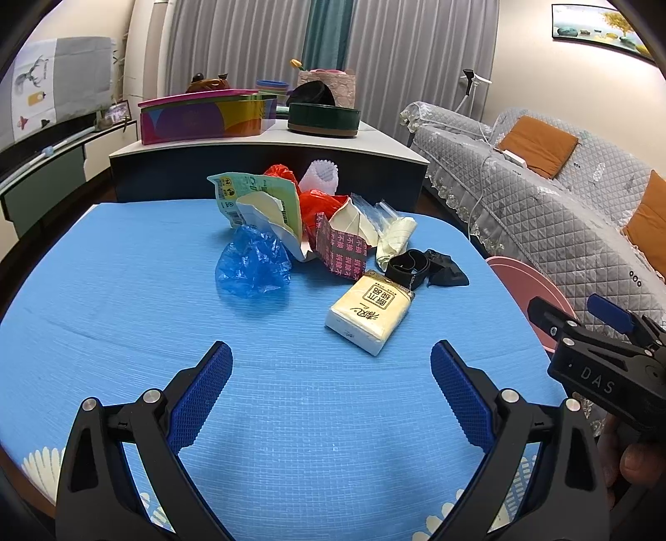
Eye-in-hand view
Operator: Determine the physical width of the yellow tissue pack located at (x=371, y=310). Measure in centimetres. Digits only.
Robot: 5
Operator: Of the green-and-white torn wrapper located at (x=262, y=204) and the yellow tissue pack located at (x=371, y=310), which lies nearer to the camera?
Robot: yellow tissue pack
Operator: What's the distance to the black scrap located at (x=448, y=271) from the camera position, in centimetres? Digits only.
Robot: 28
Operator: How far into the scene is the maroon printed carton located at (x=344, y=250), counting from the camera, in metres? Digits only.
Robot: 0.27
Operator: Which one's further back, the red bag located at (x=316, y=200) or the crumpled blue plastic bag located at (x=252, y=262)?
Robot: red bag
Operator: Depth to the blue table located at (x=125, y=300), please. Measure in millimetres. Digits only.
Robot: 200
